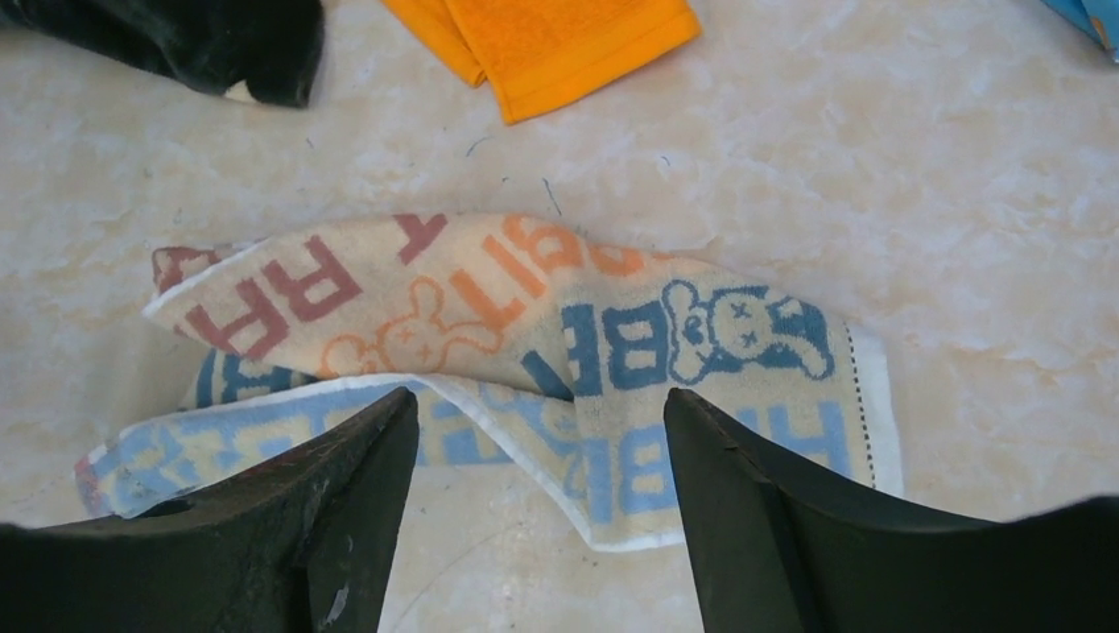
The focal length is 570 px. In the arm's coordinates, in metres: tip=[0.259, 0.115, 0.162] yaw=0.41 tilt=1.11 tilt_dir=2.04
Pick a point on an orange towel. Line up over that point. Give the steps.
Orange towel: at (549, 49)
Where the gripper would land: (579, 426)
Gap right in the picture ≈ -0.016 m
Gap up in the picture ≈ 0.211 m
Picture right, in the arm's axes = (cos(yaw), sin(yaw)) = (cos(0.41), sin(0.41)) = (0.917, 0.399)
Picture up, in the arm's axes = (-sin(yaw), cos(yaw)) = (-0.399, 0.917)
Move = gap right × picture right + gap up × picture up = -0.016 × (0.917, 0.399) + 0.211 × (-0.399, 0.917) = (-0.099, 0.187) m
Target = tip + move = (0.259, 0.115) + (-0.099, 0.187) = (0.160, 0.302) m
Length of the move = √((-0.099)² + 0.187²) = 0.212 m
Lined up to begin with (within 0.02 m)? 0.212 ≥ 0.02, so no
